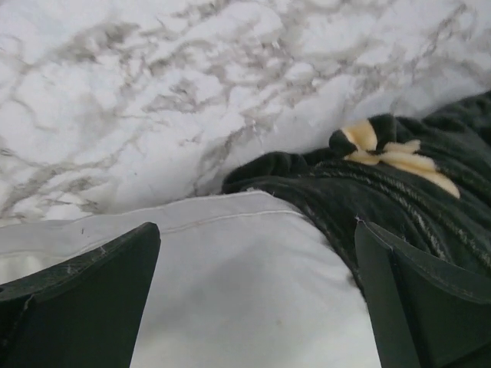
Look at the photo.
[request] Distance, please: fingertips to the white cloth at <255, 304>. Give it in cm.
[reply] 6.1 centimeters
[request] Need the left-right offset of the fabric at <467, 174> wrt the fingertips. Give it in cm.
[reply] right: 17.9 centimeters
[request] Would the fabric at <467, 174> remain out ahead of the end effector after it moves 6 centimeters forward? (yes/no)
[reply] yes
